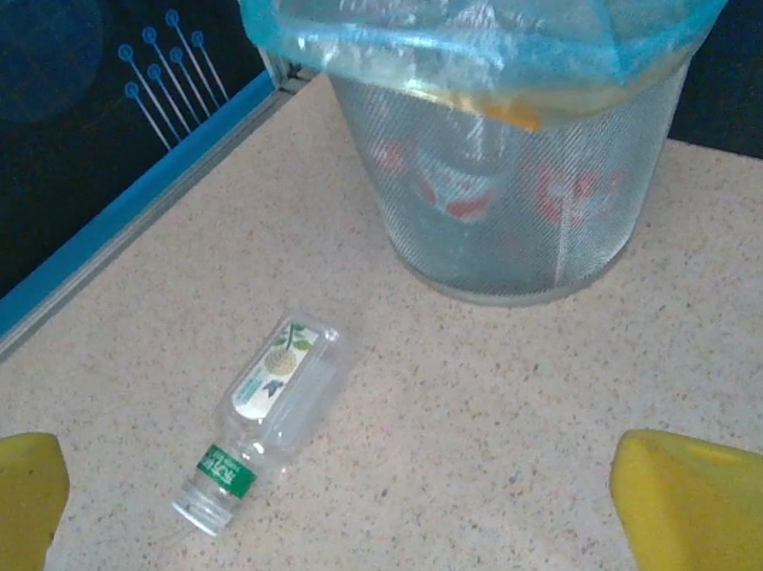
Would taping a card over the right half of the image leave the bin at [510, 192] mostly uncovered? no
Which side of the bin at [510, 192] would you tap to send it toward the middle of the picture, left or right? right
